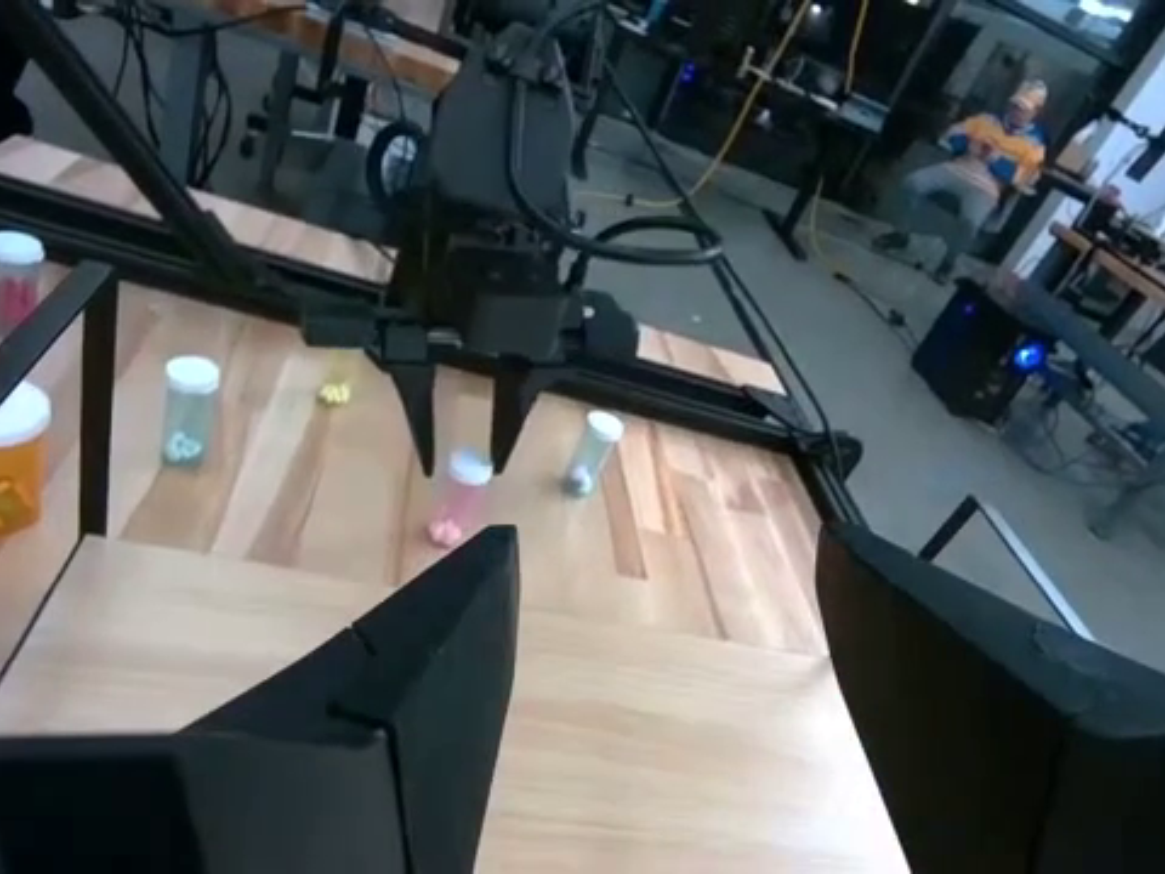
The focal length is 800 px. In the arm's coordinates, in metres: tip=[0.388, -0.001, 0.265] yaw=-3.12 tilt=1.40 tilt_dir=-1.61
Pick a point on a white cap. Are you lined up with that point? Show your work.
White cap: pixel (20, 421)
Going straight down, the gripper lands: below the image
Error right in the image ≈ -0.221 m
Error up in the image ≈ 0.225 m
Image right, in the arm's axes = (cos(yaw), sin(yaw)) = (cos(-3.12), sin(-3.12)) = (-1.000, -0.022)
Image up, in the arm's axes = (-sin(yaw), cos(yaw)) = (0.022, -1.000)
Move = error right × image right + error up × image up = -0.221 × (-1.000, -0.022) + 0.225 × (0.022, -1.000) = (0.226, -0.220) m
New position = tip + move = (0.388, -0.001) + (0.226, -0.220) = (0.614, -0.221) m
Distance to move = √(0.226² + (-0.220)²) = 0.315 m
Lined up (within 0.02 m)? 0.315 ≥ 0.02, so no
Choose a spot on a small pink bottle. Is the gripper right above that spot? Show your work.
Small pink bottle: pixel (462, 489)
Going straight down, the gripper lands: below the image
Error right in the image ≈ -0.019 m
Error up in the image ≈ 0.311 m
Image right, in the arm's axes = (cos(yaw), sin(yaw)) = (cos(-3.12), sin(-3.12)) = (-1.000, -0.022)
Image up, in the arm's axes = (-sin(yaw), cos(yaw)) = (0.022, -1.000)
Move = error right × image right + error up × image up = -0.019 × (-1.000, -0.022) + 0.311 × (0.022, -1.000) = (0.026, -0.311) m
New position = tip + move = (0.388, -0.001) + (0.026, -0.311) = (0.414, -0.312) m
Distance to move = √(0.026² + (-0.311)²) = 0.312 m
Lined up (within 0.02 m)? 0.312 ≥ 0.02, so no
